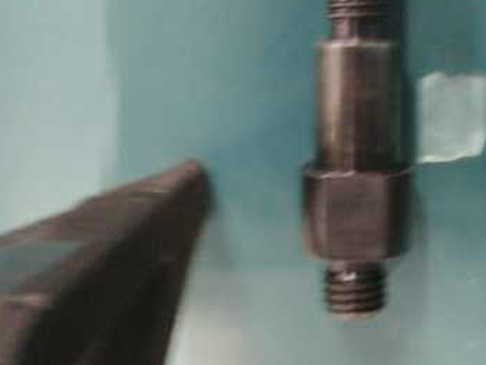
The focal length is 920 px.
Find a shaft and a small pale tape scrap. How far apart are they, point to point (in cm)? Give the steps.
Shaft: at (352, 176), depth: about 15.2 cm
Small pale tape scrap: at (455, 118), depth: about 16.5 cm
Gap across the image: about 2.1 cm
Depth gap = 16.5 - 15.2 = 1.3 cm
Distance = sqrt(gap across the image^2 + depth gap^2) = sqrt(2.1^2 + 1.3^2) = 2.5 cm
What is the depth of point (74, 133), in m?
0.166
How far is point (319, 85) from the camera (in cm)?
15.5
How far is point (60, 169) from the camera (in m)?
0.168
